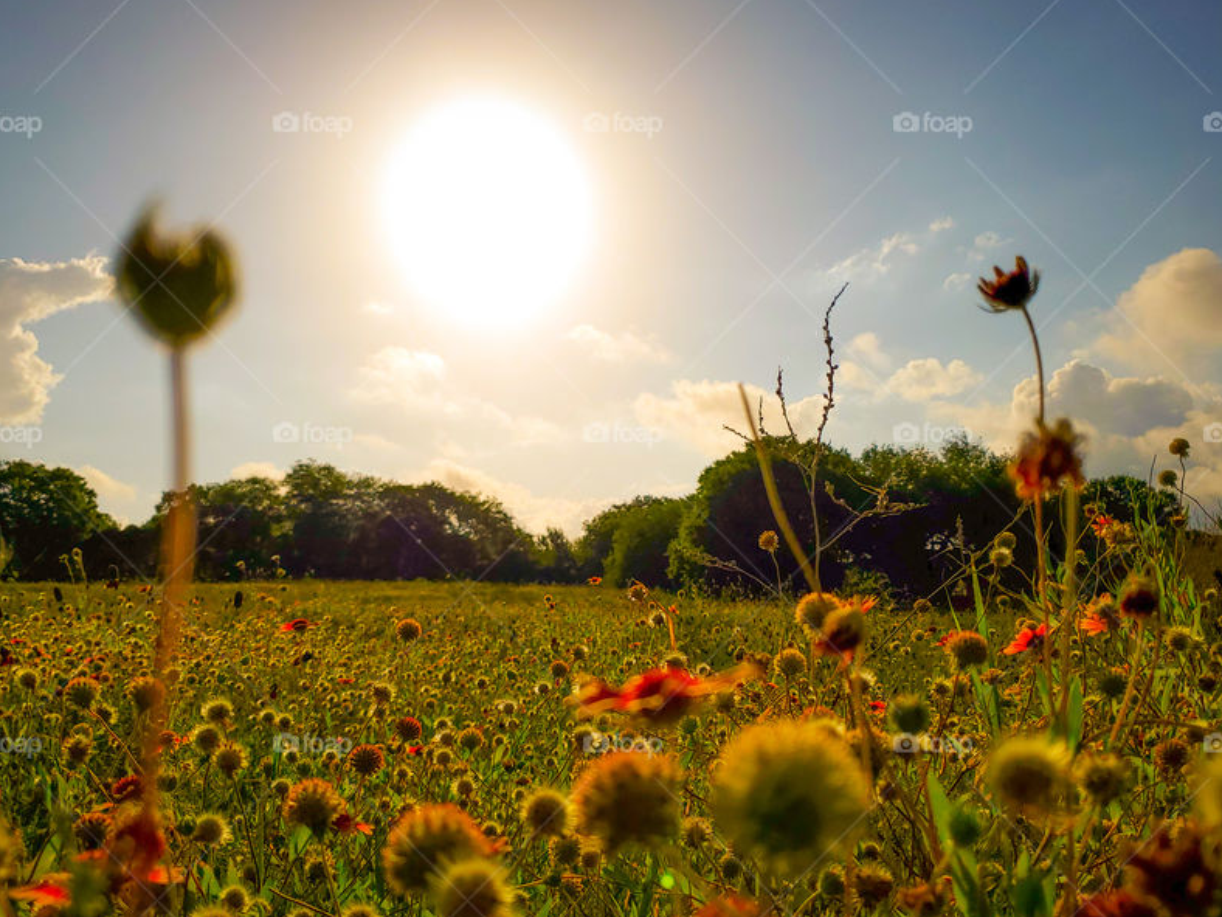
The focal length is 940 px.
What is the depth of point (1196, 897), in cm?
18.6
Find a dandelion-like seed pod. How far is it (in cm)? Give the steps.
Pixel: (790, 795)
Edges: (712, 795), (869, 795)
Size in pixels = 869 − 712 = 157 px
Real size ≈ 2.7 cm
Depth = focal length × real size / size in pixels = 940 × 2.7 / 157 = 16.2 cm
